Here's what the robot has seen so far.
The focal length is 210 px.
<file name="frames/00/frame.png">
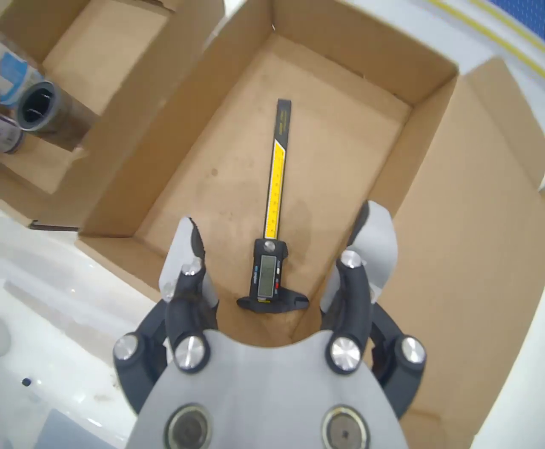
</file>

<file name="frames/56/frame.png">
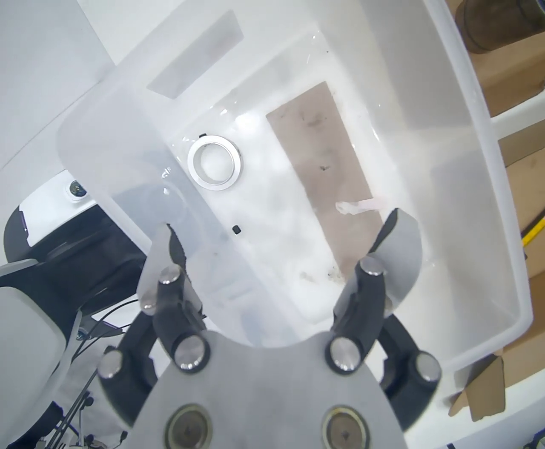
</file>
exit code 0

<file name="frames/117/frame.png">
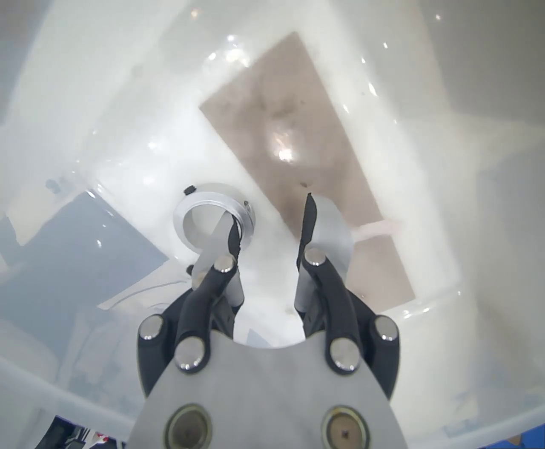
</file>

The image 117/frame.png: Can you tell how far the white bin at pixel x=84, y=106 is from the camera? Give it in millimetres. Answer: Looking through the camera, the white bin at pixel x=84, y=106 is about 101 mm away.
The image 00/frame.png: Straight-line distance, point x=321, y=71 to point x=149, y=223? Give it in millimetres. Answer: From point x=321, y=71 to point x=149, y=223 it is 268 mm.
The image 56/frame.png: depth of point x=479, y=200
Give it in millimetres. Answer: In camera coordinates, point x=479, y=200 has a depth of 141 mm.
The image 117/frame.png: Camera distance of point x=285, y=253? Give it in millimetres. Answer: From where the picture was taken, point x=285, y=253 is about 148 mm away.
